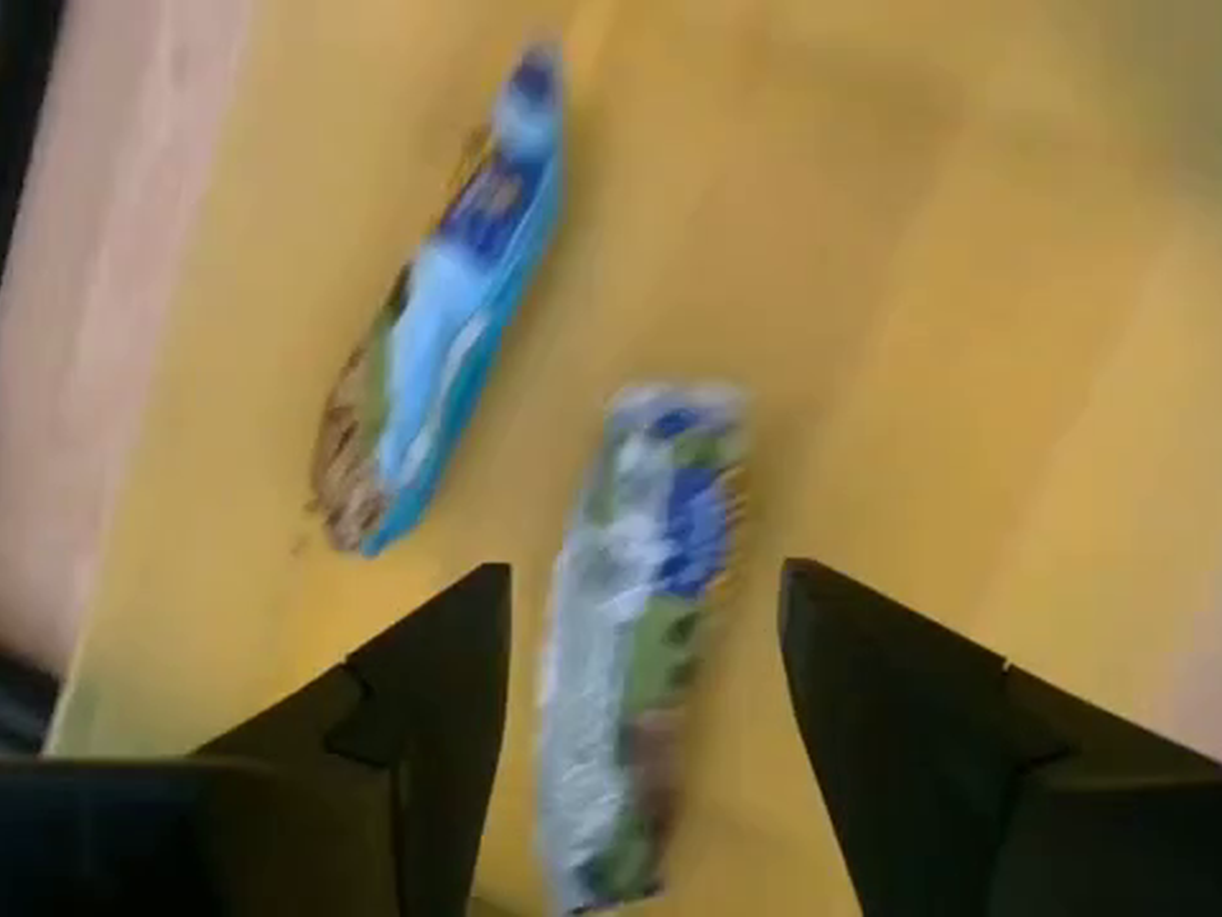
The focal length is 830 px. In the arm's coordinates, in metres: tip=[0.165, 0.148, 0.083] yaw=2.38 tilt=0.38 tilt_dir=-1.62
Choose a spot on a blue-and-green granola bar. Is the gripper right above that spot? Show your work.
Blue-and-green granola bar: at (637, 666)
Where the gripper would land: (702, 537)
Offset right in the picture ≈ -0.014 m
Offset up in the picture ≈ -0.029 m
Picture right, in the arm's axes = (cos(yaw), sin(yaw)) = (cos(2.38), sin(2.38)) = (-0.724, 0.690)
Picture up, in the arm's axes = (-sin(yaw), cos(yaw)) = (-0.690, -0.724)
Move = offset right × picture right + offset up × picture up = -0.014 × (-0.724, 0.690) + (-0.029) × (-0.690, -0.724) = (0.030, 0.011) m
New position = tip + move = (0.165, 0.148) + (0.030, 0.011) = (0.195, 0.159) m
Distance to move = √(0.030² + 0.011²) = 0.032 m
Lined up (within 0.02 m)? 0.032 ≥ 0.02, so no
